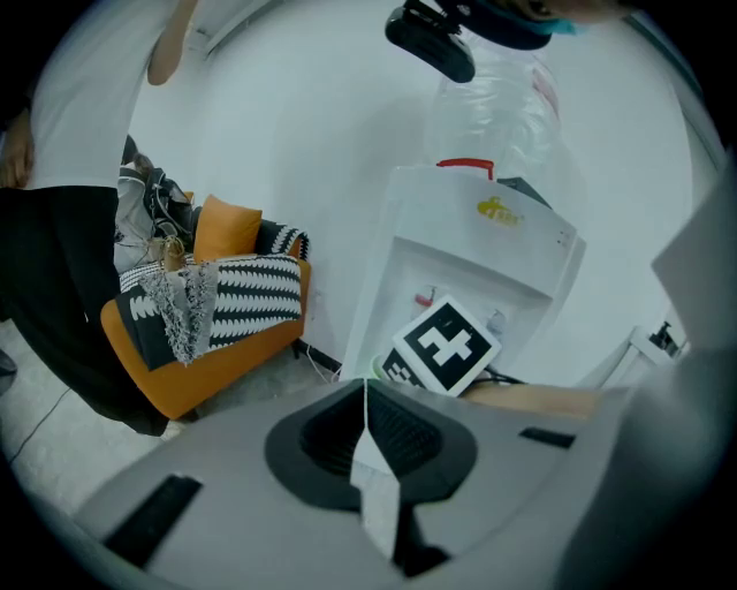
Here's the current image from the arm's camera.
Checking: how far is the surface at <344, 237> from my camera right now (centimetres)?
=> I'd estimate 63 centimetres.
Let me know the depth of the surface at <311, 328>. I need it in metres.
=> It's 0.84 metres away.
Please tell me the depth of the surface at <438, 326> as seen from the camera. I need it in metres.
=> Looks like 0.13 metres.
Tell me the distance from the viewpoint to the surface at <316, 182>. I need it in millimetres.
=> The depth is 607 millimetres.
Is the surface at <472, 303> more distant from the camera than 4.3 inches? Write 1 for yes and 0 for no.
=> 1
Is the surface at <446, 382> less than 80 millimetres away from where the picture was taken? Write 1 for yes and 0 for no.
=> 0
